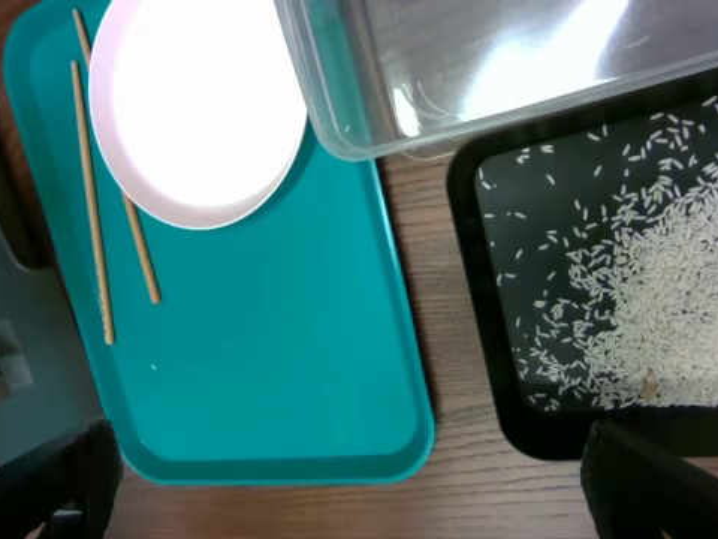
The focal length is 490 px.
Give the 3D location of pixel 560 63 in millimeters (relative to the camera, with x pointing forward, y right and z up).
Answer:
(270, 112, 114)

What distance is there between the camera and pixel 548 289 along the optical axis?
0.965 ft

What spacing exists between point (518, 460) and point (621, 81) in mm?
237

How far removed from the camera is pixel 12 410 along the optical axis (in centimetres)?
38.6

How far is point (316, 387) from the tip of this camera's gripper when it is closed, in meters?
0.279

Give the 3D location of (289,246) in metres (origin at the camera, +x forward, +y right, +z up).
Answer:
(0.352, -0.051, 0.017)

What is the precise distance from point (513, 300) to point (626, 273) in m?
0.063

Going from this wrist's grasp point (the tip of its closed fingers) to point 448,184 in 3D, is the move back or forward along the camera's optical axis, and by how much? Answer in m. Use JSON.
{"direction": "forward", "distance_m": 0.202}

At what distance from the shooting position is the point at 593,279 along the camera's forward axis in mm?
284

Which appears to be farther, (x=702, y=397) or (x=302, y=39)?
(x=702, y=397)

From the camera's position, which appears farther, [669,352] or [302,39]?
[669,352]

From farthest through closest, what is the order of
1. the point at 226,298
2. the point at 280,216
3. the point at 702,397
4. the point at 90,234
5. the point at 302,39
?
the point at 90,234, the point at 226,298, the point at 280,216, the point at 702,397, the point at 302,39

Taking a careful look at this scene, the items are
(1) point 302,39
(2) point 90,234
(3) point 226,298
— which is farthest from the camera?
(2) point 90,234

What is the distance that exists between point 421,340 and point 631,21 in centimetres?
21.9

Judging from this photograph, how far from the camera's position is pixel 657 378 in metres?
0.282

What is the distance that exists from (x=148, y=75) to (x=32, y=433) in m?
0.306

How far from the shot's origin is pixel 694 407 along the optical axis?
0.278 metres

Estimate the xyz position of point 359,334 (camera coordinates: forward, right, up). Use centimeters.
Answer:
(34.6, 0.0, -4.6)

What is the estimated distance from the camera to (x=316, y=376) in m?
0.365

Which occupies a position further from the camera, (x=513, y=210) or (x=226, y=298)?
(x=226, y=298)

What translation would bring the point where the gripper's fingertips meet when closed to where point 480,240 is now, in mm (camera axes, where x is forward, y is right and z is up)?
(208, 78, 53)

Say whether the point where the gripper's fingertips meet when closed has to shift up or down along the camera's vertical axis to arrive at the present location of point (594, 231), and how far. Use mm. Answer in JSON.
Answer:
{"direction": "up", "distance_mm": 56}

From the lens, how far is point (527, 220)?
0.955ft

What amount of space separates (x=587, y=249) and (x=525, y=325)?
58 mm

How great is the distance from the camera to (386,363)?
0.343 meters

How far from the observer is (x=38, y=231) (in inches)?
17.36

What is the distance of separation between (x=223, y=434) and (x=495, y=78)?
341mm
